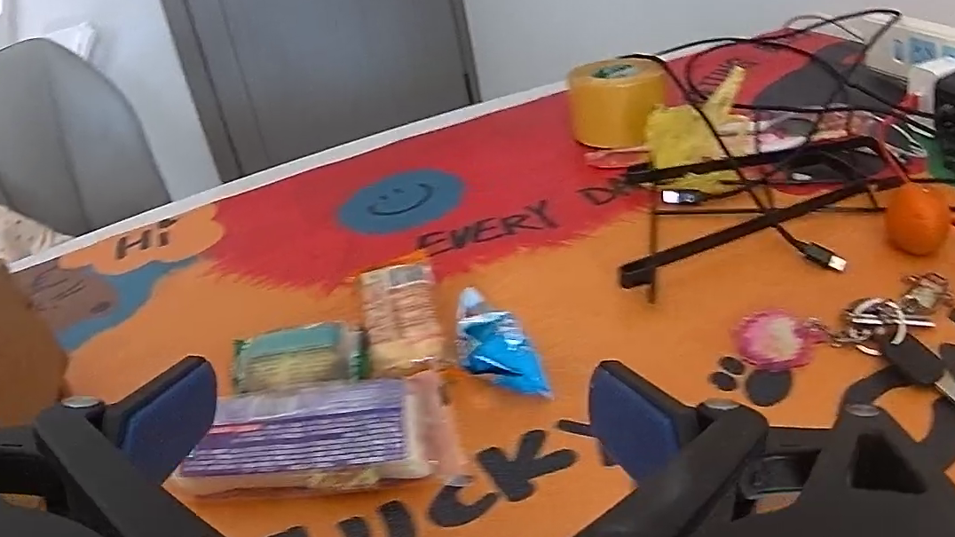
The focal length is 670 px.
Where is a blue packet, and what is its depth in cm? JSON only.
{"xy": [492, 343], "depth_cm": 29.2}
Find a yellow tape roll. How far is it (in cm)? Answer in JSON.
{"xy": [614, 95], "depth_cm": 46.2}
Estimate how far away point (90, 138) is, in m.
0.932
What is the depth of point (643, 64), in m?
0.491
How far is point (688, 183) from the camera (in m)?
0.405
